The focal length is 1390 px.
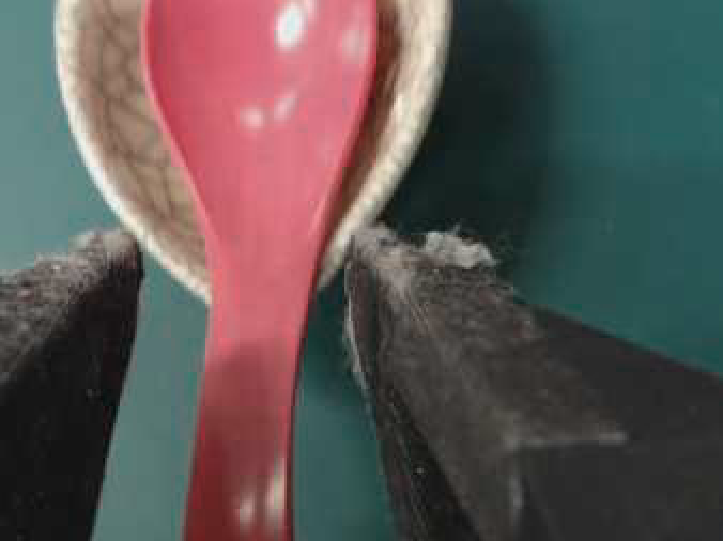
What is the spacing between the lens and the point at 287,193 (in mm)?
199

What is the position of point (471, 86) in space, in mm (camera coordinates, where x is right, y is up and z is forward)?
(18, 30, 231)

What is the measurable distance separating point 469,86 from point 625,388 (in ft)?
0.438

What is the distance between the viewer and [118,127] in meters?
0.212

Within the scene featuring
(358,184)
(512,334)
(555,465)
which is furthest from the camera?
(358,184)

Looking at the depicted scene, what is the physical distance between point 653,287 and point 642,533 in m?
0.134

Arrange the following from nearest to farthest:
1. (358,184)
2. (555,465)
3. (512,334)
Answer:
1. (555,465)
2. (512,334)
3. (358,184)

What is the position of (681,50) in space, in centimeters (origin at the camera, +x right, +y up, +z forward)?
(5.2, 3.6, 23.1)

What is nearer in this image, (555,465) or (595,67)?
(555,465)

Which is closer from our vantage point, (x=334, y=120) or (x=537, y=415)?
(x=537, y=415)

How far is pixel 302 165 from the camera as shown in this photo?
0.202 metres

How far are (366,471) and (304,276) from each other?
0.035m

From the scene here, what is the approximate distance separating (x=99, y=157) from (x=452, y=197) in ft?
0.185

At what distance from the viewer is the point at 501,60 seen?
0.763 ft

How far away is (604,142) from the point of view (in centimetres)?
22.5

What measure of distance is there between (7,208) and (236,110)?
0.150ft

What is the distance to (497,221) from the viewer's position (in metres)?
0.220

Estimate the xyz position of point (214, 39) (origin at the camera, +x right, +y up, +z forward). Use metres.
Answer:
(-0.023, 0.036, 0.217)

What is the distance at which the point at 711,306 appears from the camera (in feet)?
0.694

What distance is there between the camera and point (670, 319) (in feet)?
0.693

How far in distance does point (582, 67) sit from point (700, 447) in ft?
0.484

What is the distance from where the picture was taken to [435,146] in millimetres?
227

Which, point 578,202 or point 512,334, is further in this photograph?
point 578,202
